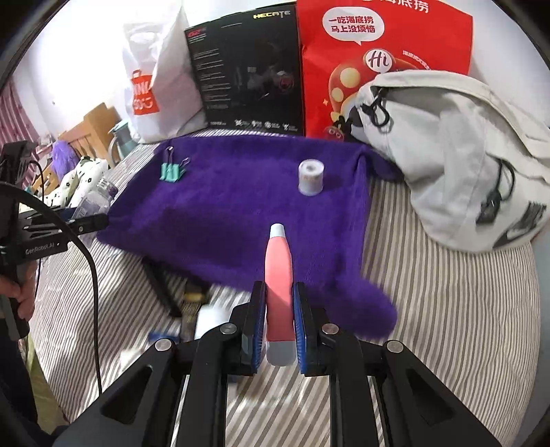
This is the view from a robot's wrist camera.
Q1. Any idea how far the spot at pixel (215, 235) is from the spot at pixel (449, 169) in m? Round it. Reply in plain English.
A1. From the spot at pixel (215, 235) to the spot at pixel (449, 169) it is 0.25 m.

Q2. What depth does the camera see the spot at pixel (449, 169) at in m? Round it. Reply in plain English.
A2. The estimated depth of the spot at pixel (449, 169) from the camera is 0.14 m.

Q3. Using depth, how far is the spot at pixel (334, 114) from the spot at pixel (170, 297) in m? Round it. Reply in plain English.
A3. The Euclidean distance from the spot at pixel (334, 114) to the spot at pixel (170, 297) measures 0.30 m.

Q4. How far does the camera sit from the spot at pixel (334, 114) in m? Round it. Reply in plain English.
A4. In this image, the depth of the spot at pixel (334, 114) is roughly 0.26 m.

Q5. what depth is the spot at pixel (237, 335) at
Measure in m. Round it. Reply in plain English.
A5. The estimated depth of the spot at pixel (237, 335) from the camera is 0.07 m.

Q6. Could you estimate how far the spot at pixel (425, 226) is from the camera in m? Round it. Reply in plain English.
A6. Seen from the camera, the spot at pixel (425, 226) lies at a depth of 0.20 m.

